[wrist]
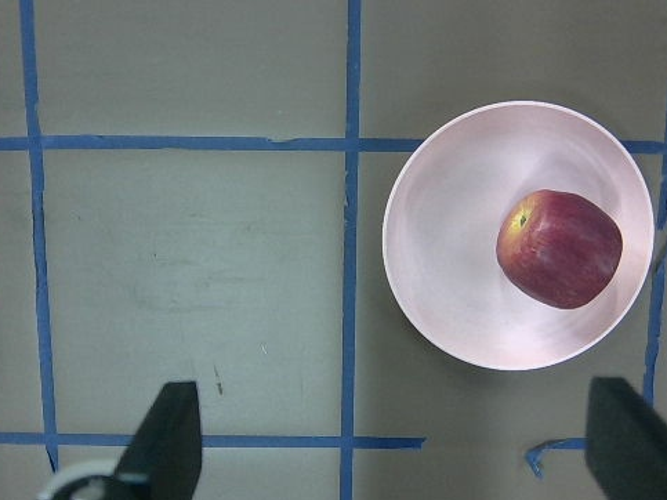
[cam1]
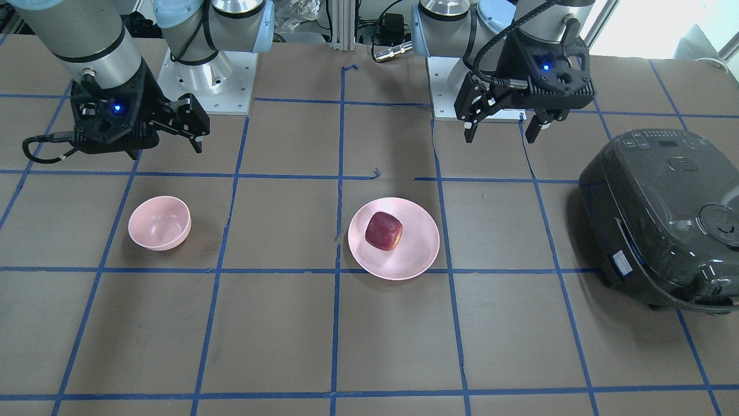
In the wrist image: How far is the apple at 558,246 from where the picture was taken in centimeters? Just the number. 41.3
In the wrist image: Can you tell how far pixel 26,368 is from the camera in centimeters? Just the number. 51.7
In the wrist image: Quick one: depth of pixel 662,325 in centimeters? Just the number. 50.3
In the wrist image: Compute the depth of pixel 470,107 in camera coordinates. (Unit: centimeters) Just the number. 48.0
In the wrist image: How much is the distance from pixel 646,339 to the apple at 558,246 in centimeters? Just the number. 15.5
